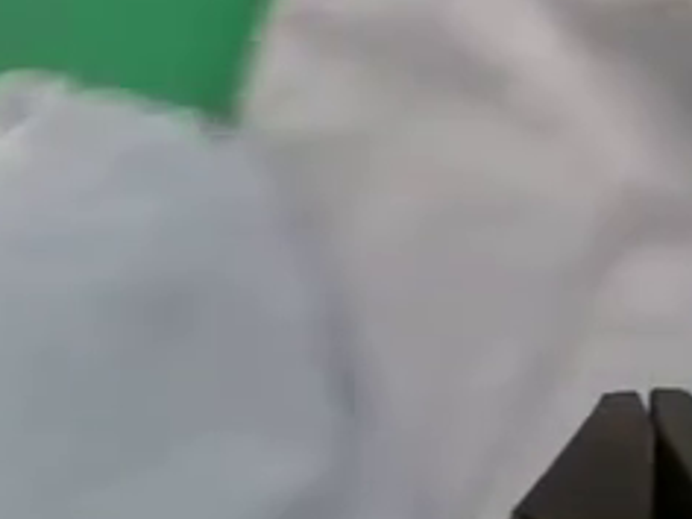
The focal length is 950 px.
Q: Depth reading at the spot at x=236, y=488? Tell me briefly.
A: 24.9 centimeters or so.
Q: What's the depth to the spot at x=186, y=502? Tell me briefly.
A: About 24.6 centimeters from the camera.
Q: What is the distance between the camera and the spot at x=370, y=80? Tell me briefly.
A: Roughly 29.1 centimeters.
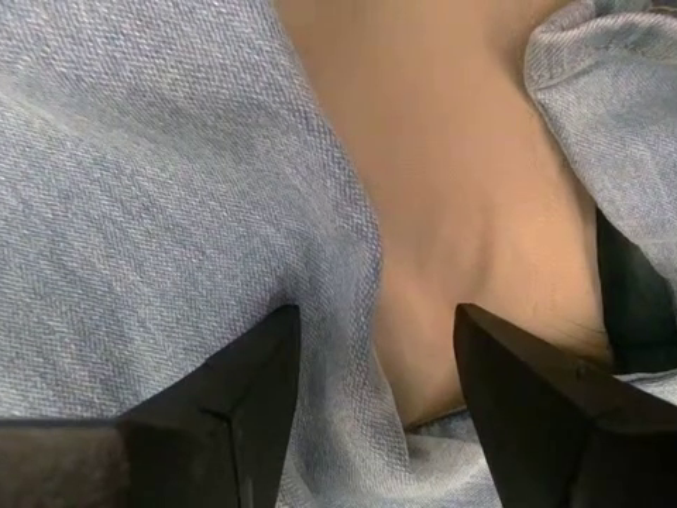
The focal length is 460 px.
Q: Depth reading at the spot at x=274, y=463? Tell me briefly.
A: 8.0 centimeters or so.
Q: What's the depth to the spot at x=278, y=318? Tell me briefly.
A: About 9.3 centimeters from the camera.
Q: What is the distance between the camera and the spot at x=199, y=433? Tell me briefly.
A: Roughly 4.8 centimeters.
